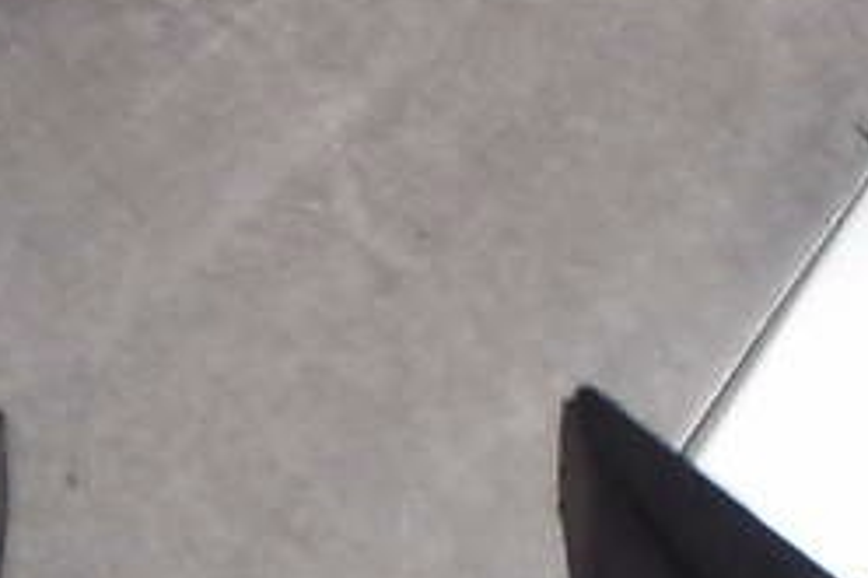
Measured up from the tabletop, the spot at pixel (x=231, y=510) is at 0.0 centimetres.
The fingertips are 19.2 centimetres off the tabletop.
